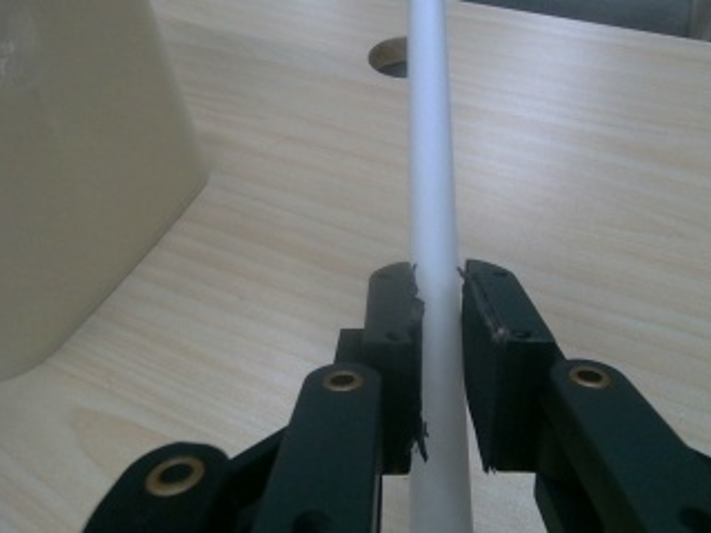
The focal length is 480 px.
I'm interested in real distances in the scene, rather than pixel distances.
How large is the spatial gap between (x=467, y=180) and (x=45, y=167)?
0.565 feet

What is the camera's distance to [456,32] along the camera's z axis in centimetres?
32.1

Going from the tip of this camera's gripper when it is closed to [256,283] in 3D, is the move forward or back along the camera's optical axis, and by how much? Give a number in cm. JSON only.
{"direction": "forward", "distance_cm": 9.7}

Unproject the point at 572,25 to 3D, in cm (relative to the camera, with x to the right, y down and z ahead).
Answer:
(14.8, -16.5, 31.8)

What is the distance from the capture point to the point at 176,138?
0.22 m

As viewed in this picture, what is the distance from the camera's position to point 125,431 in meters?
0.17

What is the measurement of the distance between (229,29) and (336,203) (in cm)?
19.2

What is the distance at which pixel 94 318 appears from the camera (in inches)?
8.07

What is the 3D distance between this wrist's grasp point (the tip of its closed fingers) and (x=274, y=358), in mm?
93

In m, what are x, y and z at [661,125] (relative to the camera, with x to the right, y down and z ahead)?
(0.167, -0.077, 0.250)

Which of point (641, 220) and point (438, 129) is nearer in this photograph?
point (438, 129)

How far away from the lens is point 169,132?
8.36 inches

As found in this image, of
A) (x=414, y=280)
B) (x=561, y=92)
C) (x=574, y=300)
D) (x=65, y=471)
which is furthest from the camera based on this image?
(x=561, y=92)

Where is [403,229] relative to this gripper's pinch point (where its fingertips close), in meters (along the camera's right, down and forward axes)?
(0.005, -0.025, 0.108)

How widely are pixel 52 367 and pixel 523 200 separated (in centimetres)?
21.0

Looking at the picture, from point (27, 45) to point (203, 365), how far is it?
116 mm

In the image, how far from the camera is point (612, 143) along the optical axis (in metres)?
0.24

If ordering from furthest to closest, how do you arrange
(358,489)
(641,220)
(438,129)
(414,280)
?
1. (641,220)
2. (438,129)
3. (414,280)
4. (358,489)

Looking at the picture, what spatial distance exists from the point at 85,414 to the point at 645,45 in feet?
1.20

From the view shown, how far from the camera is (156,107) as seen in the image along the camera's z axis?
7.93 inches

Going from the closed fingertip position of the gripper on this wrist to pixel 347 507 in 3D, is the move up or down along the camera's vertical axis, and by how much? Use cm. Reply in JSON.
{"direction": "down", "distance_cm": 1.6}

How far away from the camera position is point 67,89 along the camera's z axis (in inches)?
6.41

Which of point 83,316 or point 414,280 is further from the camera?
point 83,316

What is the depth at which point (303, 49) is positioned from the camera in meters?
0.32

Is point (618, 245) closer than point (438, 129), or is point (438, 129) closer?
point (438, 129)

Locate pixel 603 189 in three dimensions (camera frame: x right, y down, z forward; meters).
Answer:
(0.120, -0.037, 0.225)

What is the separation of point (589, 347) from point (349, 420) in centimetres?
14.7
